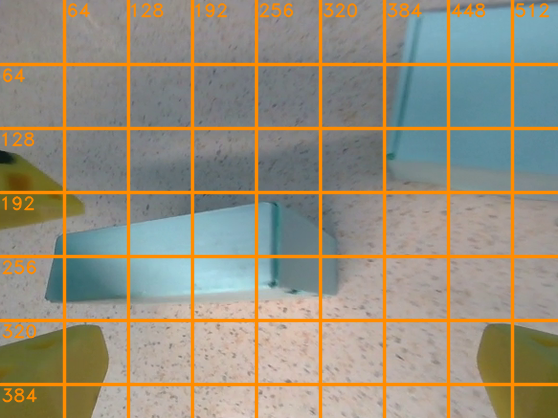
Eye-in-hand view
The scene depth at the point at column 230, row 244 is 0.18 m.
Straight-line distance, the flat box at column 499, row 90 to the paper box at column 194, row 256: 0.19 m.
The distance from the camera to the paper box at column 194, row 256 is 0.19 m.
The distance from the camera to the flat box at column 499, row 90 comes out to 0.21 m.
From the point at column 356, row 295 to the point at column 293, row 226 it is 0.09 m.
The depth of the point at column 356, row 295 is 0.25 m.
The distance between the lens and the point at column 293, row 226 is 0.19 m.
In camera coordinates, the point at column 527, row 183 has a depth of 0.20 m.
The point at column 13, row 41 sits 0.51 m from the camera.
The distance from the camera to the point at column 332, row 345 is 0.25 m.
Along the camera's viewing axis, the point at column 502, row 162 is 0.20 m out.
